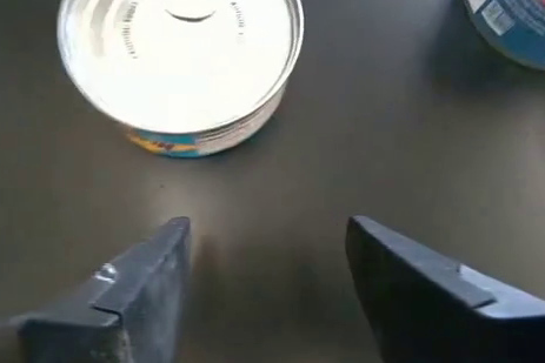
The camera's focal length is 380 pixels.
the silver-lidded tin at (x=181, y=31) offset from fingertips (centimetres) = left by 3.0, up by 5.6, forward by 3.4
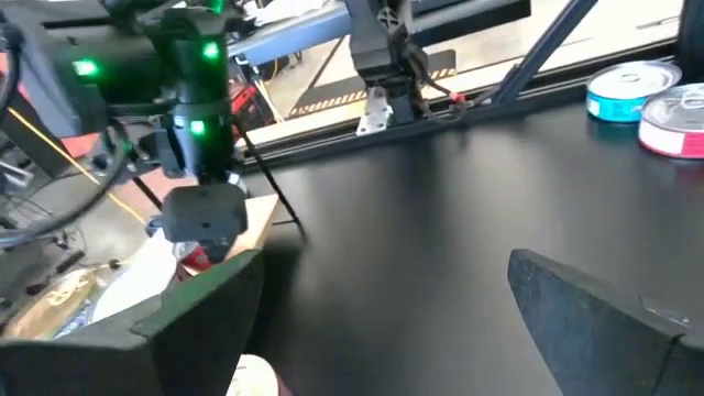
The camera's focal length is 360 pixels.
the silver-lidded tin at (x=671, y=130) offset from fingertips (centimetres) = right by 29.0, up by 0.5, forward by 24.3
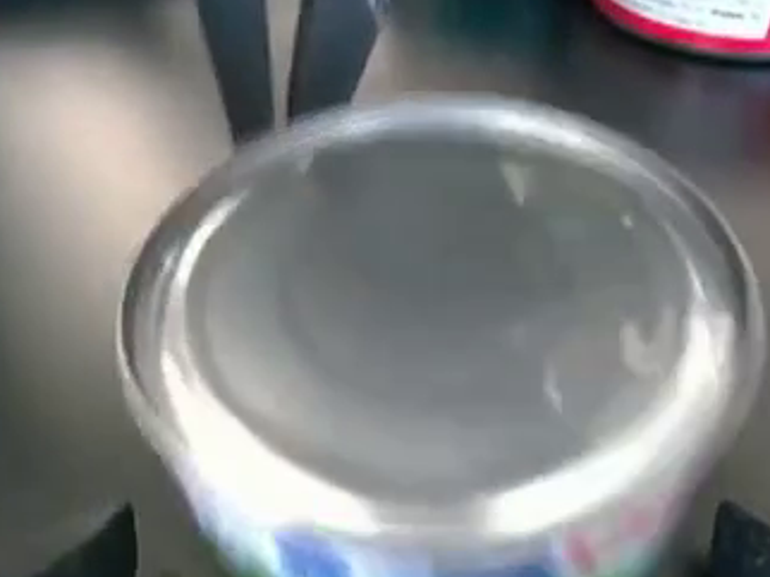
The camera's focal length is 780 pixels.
the silver-lidded tin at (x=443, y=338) offset from fingertips (centimetres) = right by 0.2, up by 2.6, forward by 0.9
